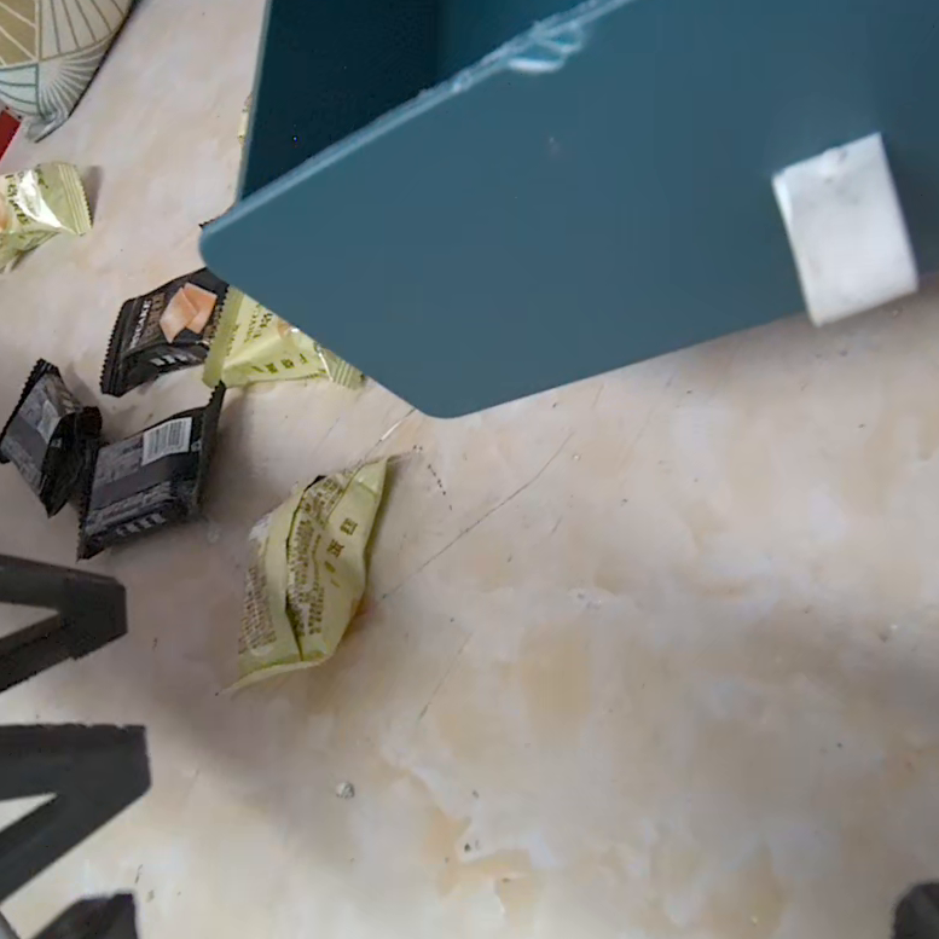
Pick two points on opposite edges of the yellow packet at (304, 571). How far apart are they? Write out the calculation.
Real size ≈ 3.7 cm
Endpoints: (250, 560), (363, 583)
Size in pixels = √((363 − 250)² + (583 − 560)²) = 115 px
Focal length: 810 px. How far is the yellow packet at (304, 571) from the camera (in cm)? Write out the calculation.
Depth = focal length × real size ÷ size in pixels = 810 × 3.7 ÷ 115 = 26.1 cm
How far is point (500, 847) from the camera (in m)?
0.222
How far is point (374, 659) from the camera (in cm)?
26.8
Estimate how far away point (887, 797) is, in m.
0.181
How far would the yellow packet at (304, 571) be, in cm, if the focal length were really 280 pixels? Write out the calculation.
Depth = focal length × real size ÷ size in pixels = 280 × 3.7 ÷ 115 = 9.0 cm
